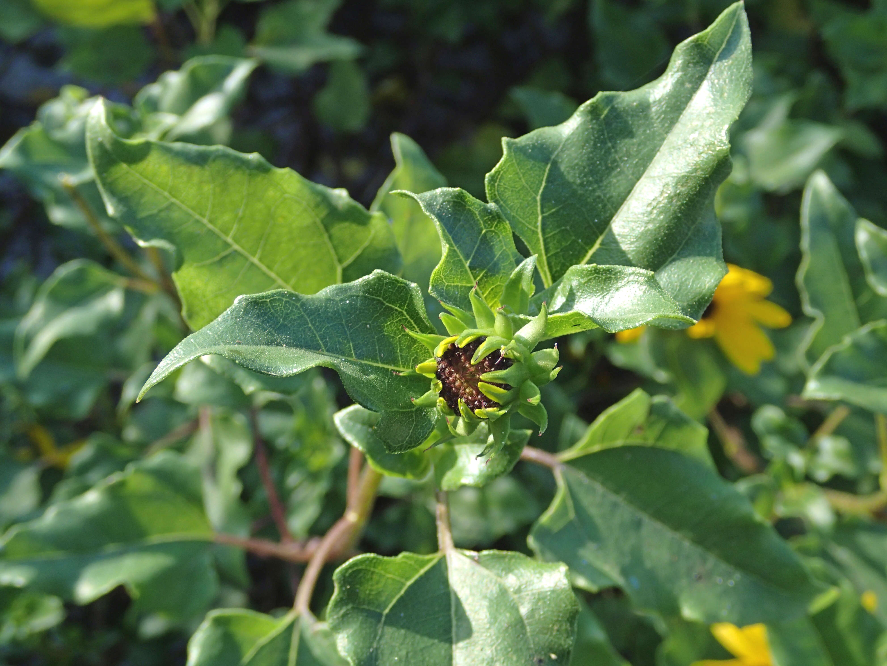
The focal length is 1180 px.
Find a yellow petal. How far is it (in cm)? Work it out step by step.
Pixel: (742, 341)
Edge pixels: (716, 312), (760, 368)
Size in the image = √((760 - 716)² + (368 - 312)²) = 71 px
Physical size ≈ 2.1 cm
Depth = focal length × physical size / size in the image = 1180 × 2.1 / 71 = 34.9 cm
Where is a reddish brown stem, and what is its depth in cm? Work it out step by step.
Pixel: (269, 480)
Edge pixels: (249, 413), (286, 543)
Size in the image = √((286 - 249)² + (543 - 413)²) = 135 px
Physical size ≈ 3.5 cm
Depth = focal length × physical size / size in the image = 1180 × 3.5 / 135 = 30.6 cm
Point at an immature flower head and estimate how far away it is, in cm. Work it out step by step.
Pixel: (486, 369)
Edge pixels: (445, 440), (525, 288)
Size in the image = √((525 - 445)² + (440 - 288)²) = 172 px
Physical size ≈ 2.9 cm
Depth = focal length × physical size / size in the image = 1180 × 2.9 / 172 = 19.9 cm
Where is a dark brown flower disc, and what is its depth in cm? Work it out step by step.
Pixel: (467, 376)
Edge pixels: (446, 403), (486, 338)
Size in the image = √((486 - 446)² + (403 - 338)²) = 76 px
Physical size ≈ 1.3 cm
Depth = focal length × physical size / size in the image = 1180 × 1.3 / 76 = 20.2 cm
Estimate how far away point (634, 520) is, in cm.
25.3
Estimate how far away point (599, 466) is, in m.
0.26
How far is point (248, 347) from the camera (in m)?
0.19
